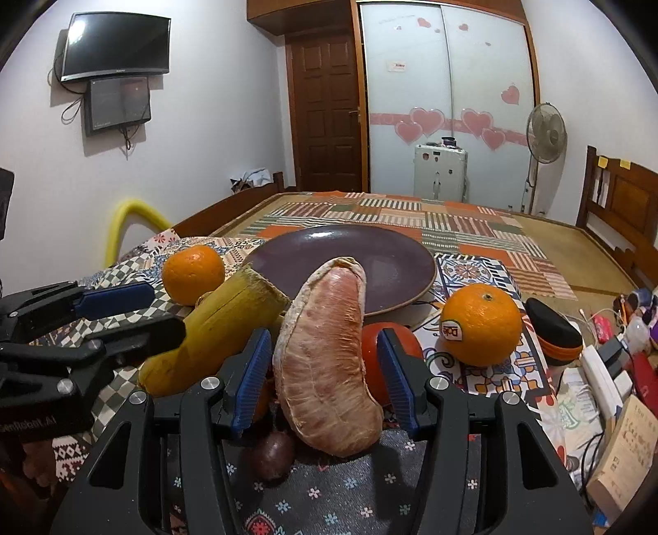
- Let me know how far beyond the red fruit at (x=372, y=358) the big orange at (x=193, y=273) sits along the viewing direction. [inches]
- Depth difference is 3.4 in.
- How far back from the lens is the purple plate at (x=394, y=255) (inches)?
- Approximately 10.6 in.
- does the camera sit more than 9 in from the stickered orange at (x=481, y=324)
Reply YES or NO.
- NO.
